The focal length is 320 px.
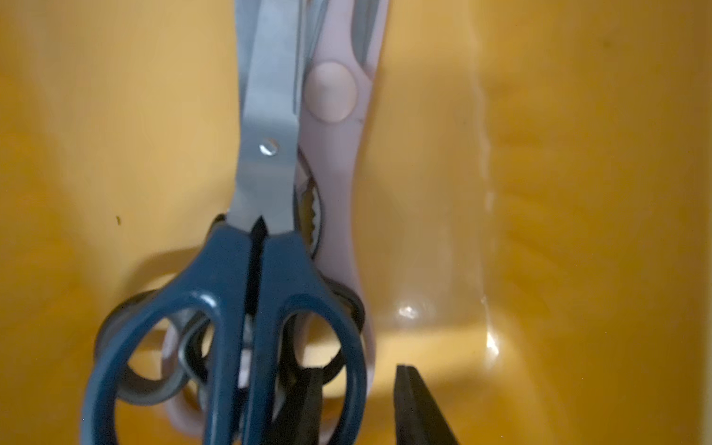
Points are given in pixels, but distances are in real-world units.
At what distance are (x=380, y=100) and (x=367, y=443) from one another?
0.395 feet

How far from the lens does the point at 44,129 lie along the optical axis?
9.5 cm

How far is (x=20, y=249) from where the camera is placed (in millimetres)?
86

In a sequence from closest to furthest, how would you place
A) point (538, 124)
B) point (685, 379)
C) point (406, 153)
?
1. point (685, 379)
2. point (538, 124)
3. point (406, 153)

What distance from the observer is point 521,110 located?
0.295 feet

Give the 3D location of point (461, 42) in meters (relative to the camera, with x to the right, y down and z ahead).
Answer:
(0.034, -0.054, 0.098)

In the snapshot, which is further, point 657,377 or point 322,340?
point 322,340

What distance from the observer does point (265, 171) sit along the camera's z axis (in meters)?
0.08

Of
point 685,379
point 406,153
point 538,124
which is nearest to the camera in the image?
point 685,379

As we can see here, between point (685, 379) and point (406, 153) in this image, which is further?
point (406, 153)

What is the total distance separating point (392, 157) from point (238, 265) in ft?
0.19

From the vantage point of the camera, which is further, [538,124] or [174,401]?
[174,401]

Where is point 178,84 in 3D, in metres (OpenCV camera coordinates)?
(-0.057, -0.041, 0.099)

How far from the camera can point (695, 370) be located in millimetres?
60

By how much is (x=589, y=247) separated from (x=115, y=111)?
14.2 cm

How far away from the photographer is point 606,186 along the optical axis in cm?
7.0

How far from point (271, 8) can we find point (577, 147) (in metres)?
0.08

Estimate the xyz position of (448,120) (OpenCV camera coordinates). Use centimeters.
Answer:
(3.1, -3.2, 10.4)

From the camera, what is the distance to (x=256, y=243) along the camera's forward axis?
0.09 metres

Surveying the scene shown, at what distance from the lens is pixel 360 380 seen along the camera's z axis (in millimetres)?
86

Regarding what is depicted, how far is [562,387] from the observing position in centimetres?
9.9

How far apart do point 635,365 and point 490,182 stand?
5.8cm

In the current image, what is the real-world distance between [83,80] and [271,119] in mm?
66
